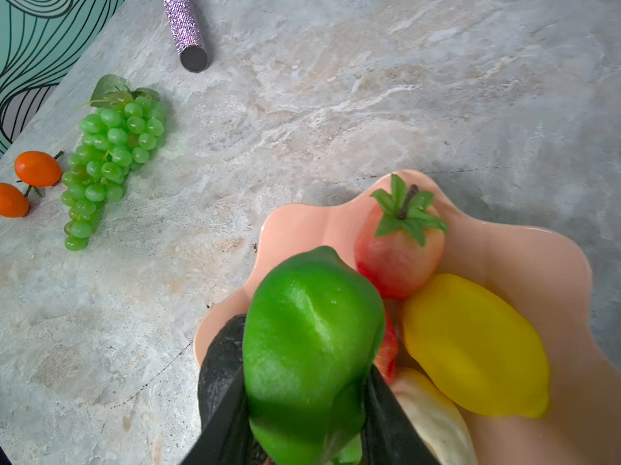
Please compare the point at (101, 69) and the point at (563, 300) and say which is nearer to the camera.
the point at (563, 300)

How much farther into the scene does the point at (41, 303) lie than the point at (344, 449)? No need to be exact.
9 inches

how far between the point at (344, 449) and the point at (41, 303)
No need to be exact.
15 inches

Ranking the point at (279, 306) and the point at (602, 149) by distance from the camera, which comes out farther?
the point at (602, 149)

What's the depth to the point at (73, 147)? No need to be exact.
15 inches

